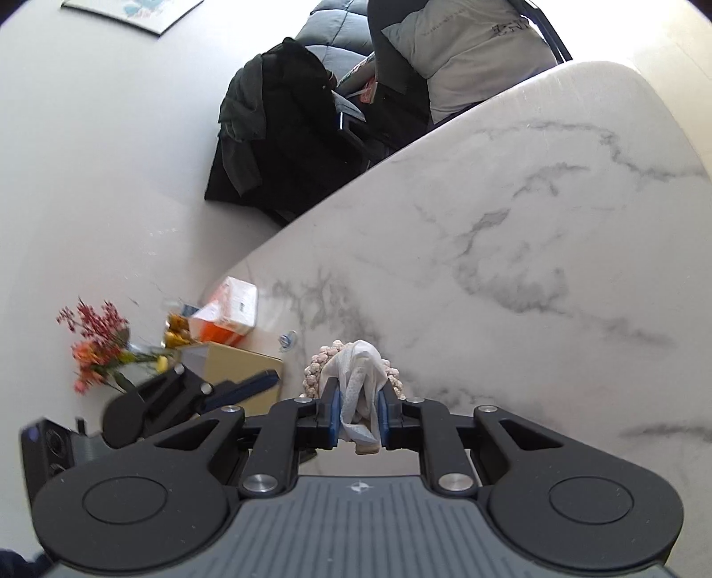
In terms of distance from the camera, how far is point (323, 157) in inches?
40.28

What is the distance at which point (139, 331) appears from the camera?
86.0cm

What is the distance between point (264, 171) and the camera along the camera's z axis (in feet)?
3.489

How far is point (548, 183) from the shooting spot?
238mm

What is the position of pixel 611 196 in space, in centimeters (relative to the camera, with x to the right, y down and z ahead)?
(19.4, -8.6, 19.0)

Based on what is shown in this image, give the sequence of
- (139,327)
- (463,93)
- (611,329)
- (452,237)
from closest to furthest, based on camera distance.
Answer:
1. (611,329)
2. (452,237)
3. (463,93)
4. (139,327)

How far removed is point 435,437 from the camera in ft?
0.233

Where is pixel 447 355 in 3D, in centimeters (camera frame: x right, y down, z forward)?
(7.5, 4.0, 27.4)

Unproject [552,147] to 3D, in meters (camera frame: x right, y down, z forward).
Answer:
(0.177, -0.146, 0.239)

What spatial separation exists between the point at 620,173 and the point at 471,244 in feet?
0.505

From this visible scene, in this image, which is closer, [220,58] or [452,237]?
[452,237]

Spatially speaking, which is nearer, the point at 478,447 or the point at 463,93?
the point at 478,447

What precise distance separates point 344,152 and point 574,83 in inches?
35.12

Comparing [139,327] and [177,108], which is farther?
[177,108]

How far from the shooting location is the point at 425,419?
0.270 feet

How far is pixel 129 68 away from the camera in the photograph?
851 millimetres

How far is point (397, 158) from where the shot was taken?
1.371 ft

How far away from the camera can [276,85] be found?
0.872 metres

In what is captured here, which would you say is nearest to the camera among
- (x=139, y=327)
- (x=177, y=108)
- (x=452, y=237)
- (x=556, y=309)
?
(x=556, y=309)

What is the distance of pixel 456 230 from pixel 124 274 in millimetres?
984

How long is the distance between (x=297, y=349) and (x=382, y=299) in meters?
0.165

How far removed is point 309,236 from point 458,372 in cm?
36.5

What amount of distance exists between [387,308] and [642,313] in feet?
0.805
